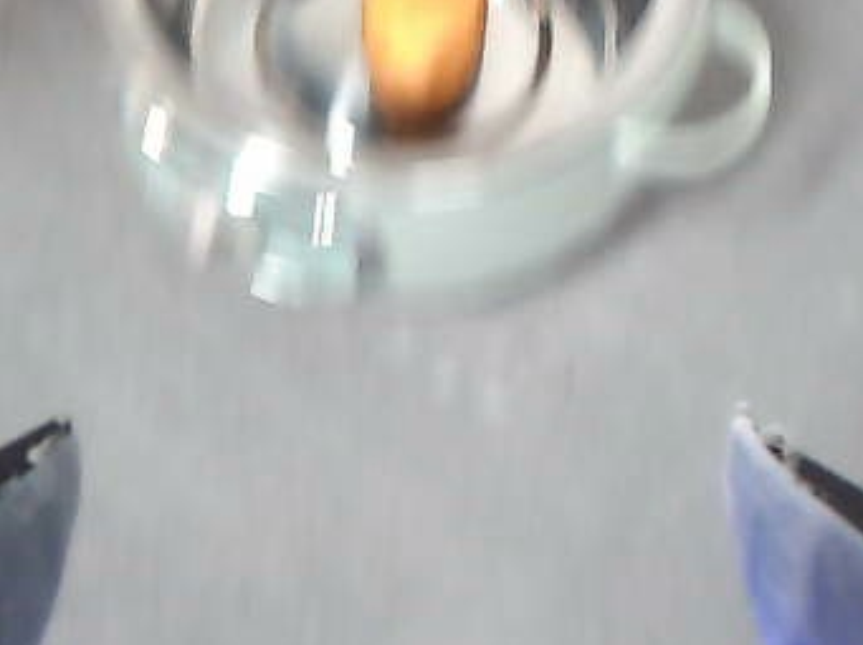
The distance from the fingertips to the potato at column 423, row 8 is 33.6 centimetres.
